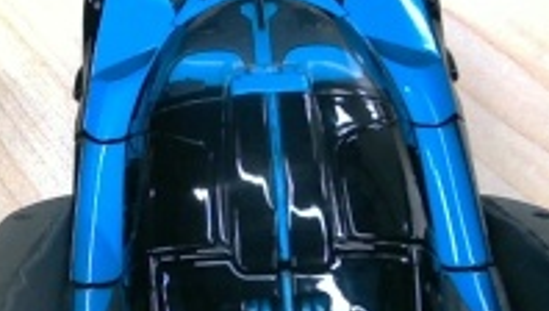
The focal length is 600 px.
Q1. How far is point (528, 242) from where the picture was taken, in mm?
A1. 79 mm

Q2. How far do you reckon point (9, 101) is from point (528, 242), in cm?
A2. 10.8 cm

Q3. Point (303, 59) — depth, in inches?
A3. 3.5 in

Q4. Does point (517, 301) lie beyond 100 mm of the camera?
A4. no

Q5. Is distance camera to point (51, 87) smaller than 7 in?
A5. yes

